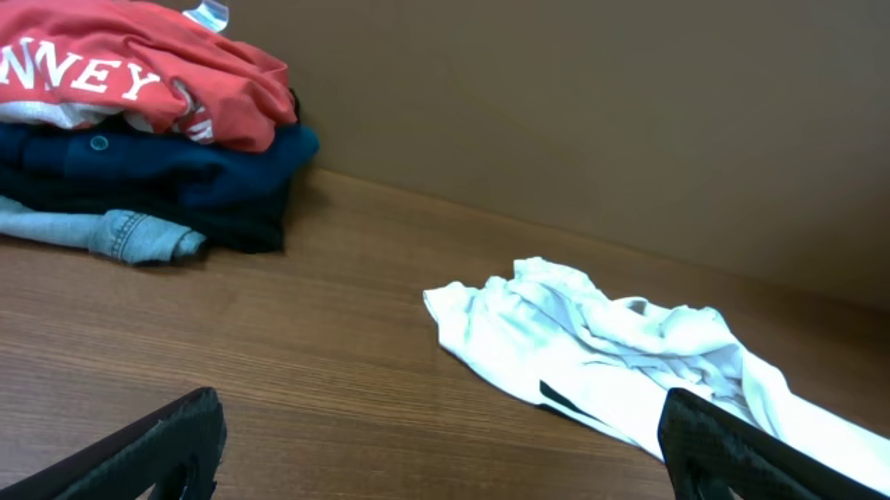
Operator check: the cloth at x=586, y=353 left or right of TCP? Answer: Right
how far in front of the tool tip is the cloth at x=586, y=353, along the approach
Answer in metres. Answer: 0.255m
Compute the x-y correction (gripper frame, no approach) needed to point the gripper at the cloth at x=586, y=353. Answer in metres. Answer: 0.126m to the right / 0.191m down
